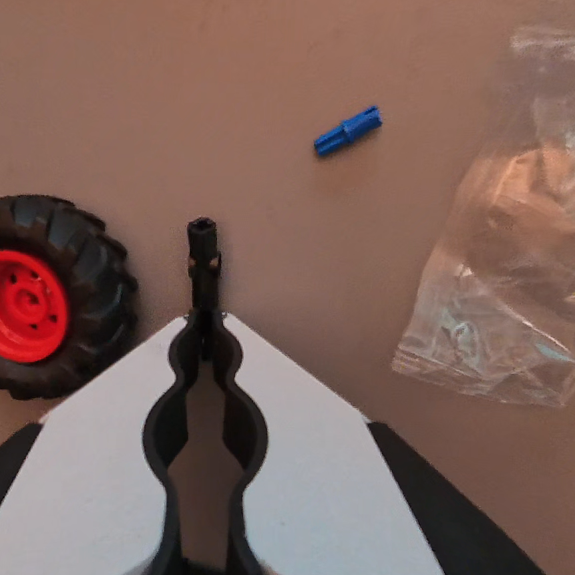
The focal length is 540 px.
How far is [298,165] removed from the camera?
0.145 meters

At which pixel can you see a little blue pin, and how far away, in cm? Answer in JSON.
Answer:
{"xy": [347, 131], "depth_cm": 13.8}

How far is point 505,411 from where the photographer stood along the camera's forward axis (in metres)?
0.153

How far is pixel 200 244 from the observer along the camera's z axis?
139 millimetres

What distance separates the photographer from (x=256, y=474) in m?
0.081

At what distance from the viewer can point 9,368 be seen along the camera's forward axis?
13.9 centimetres

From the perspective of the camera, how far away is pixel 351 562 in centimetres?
6.7

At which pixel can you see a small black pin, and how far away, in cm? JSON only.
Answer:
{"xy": [202, 263], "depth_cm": 14.1}

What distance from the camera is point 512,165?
0.141m

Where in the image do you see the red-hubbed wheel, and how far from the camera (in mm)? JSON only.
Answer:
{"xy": [30, 298], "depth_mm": 145}
